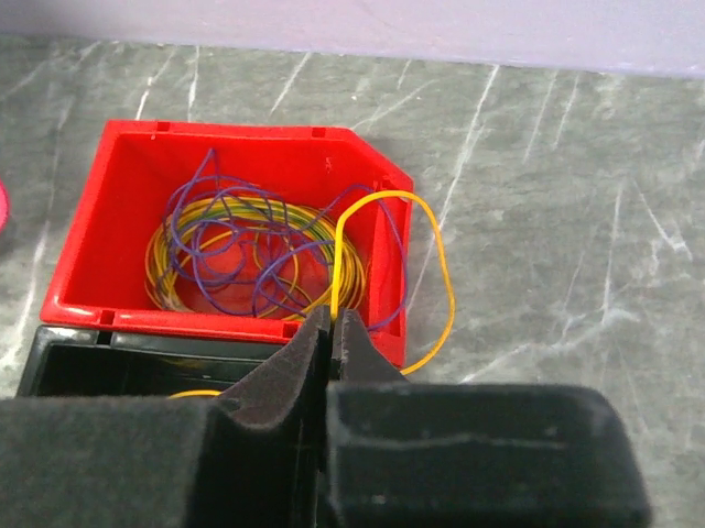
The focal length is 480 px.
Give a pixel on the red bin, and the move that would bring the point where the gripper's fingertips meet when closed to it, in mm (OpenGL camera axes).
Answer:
(95, 264), offset (-133, 18, -106)

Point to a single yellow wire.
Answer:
[447, 275]

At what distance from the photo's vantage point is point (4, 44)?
0.398m

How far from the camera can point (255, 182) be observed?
30.1cm

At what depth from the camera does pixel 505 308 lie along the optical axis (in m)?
0.305

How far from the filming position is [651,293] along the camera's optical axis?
12.04 inches

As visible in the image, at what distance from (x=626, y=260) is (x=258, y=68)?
30.6 cm

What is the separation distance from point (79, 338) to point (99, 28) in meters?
0.291

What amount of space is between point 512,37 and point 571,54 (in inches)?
1.92

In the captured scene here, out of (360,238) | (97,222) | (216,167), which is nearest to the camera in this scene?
(97,222)

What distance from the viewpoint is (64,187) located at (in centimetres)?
34.7

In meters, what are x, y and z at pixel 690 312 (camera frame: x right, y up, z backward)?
(0.215, -0.031, -0.300)

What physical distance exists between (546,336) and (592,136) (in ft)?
0.516

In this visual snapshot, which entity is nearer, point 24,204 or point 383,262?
point 383,262

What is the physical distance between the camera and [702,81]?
1.190ft

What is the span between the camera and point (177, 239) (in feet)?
0.980

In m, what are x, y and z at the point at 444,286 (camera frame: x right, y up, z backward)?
(0.060, -0.015, -0.312)

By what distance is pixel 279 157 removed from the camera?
279mm

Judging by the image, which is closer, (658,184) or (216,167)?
(216,167)
